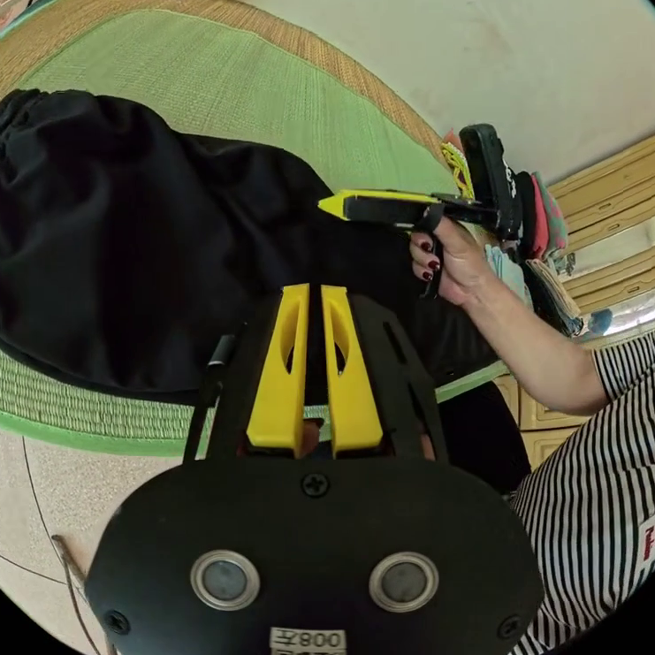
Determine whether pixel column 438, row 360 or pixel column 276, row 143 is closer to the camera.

Pixel column 276, row 143 is closest.

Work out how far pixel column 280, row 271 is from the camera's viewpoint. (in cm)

About 28.6 cm.

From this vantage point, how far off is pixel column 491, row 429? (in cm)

It's 57.2 cm away.

